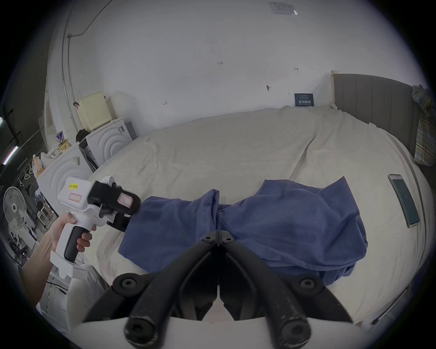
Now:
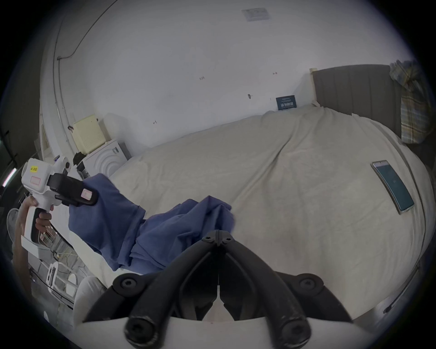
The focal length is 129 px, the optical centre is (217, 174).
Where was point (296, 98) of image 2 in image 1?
[315, 97]
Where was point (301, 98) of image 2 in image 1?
[319, 98]
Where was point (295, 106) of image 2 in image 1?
[312, 105]
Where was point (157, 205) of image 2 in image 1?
[169, 190]
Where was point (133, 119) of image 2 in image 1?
[142, 99]
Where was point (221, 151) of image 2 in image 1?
[241, 139]
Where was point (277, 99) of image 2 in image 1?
[295, 95]
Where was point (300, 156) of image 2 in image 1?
[327, 155]
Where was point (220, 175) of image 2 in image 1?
[244, 164]
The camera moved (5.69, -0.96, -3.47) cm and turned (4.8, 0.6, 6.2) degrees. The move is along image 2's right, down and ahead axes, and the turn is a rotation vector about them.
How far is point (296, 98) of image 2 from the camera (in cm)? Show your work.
In image 1: (315, 97)
Lens distortion: too large to triangulate
Estimated depth ≈ 85.8 cm
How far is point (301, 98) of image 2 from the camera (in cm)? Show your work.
In image 1: (319, 98)
Lens distortion: too large to triangulate
Estimated depth ≈ 84.6 cm
